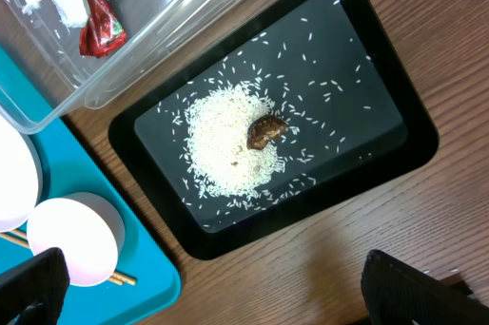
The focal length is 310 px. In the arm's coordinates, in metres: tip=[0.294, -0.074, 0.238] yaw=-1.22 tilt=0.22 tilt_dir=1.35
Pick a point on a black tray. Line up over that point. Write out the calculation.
Black tray: at (373, 114)
Where the gripper would land: (257, 120)
Offset right in the picture ~ 0.111 m
Offset up in the picture ~ 0.008 m
Picture right, in the arm's axes = (cos(yaw), sin(yaw)) = (cos(-1.22), sin(-1.22)) = (0.344, -0.939)
Picture up, in the arm's axes = (-sin(yaw), cos(yaw)) = (0.939, 0.344)
Move = offset right * picture right + offset up * picture up = 0.111 * (0.344, -0.939) + 0.008 * (0.939, 0.344) = (0.046, -0.101) m
Target = tip + move = (0.294, -0.074) + (0.046, -0.101) = (0.340, -0.175) m
Distance to move = sqrt(0.046**2 + (-0.101)**2) = 0.111 m
Lined up before the move (within 0.02 m)? 0.111 >= 0.02, so no
